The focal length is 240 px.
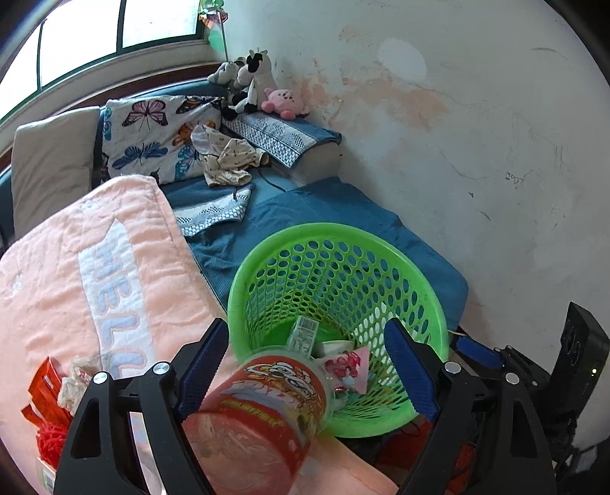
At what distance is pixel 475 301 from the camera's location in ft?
2.447

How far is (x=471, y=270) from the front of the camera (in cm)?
71.8

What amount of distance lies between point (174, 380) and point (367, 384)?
0.330 meters

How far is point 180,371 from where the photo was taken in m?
0.074

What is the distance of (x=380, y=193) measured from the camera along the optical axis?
34.89 inches

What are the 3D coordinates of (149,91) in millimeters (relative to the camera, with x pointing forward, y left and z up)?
(774, 801, 872)

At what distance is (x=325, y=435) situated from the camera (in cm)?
17.0

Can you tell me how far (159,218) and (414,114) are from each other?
799 mm

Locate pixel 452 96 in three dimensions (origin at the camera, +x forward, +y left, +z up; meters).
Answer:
(0.486, -0.462, 0.509)

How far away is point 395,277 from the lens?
338mm

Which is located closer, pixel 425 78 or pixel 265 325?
pixel 265 325

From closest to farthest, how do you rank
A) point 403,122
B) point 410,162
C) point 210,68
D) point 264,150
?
1. point 403,122
2. point 410,162
3. point 264,150
4. point 210,68

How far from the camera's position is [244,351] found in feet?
0.628

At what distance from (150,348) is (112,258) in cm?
14.9

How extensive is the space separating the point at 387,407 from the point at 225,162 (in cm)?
95.2

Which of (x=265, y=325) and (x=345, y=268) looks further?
(x=265, y=325)

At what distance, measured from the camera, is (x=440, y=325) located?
0.264 metres
